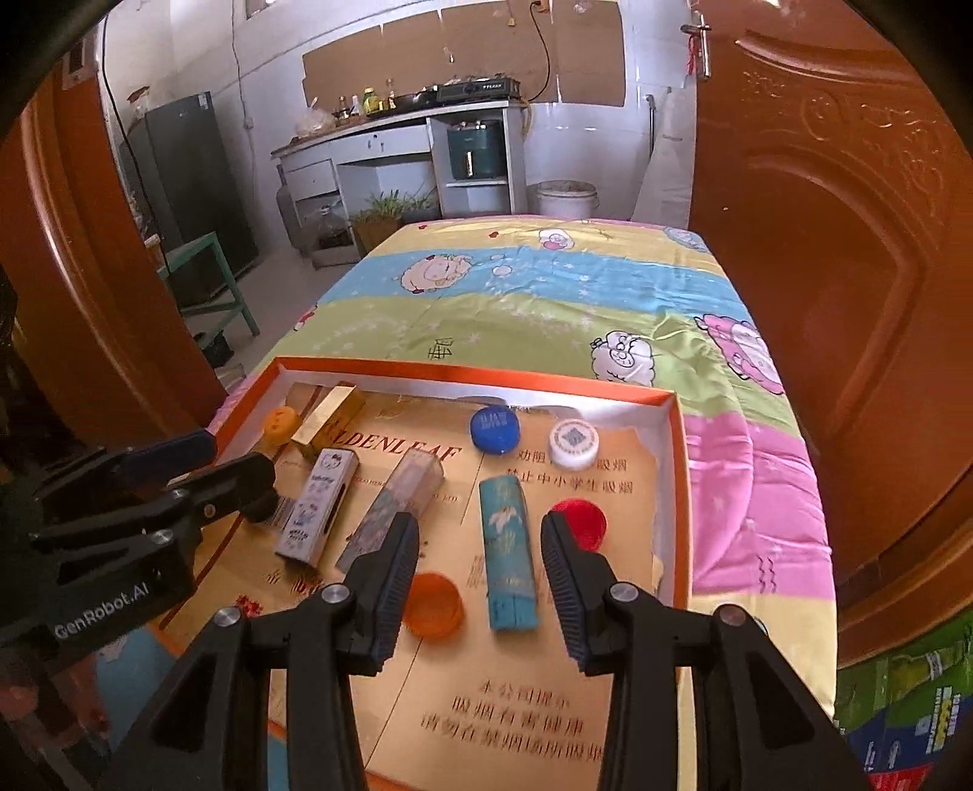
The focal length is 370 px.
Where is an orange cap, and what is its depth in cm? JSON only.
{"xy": [433, 605], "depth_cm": 15.6}
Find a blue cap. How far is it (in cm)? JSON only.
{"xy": [494, 426], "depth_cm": 22.1}
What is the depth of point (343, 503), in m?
0.211
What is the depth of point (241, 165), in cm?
175.0
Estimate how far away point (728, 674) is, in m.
0.047
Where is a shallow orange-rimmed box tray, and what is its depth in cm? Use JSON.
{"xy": [413, 729], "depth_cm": 11.7}
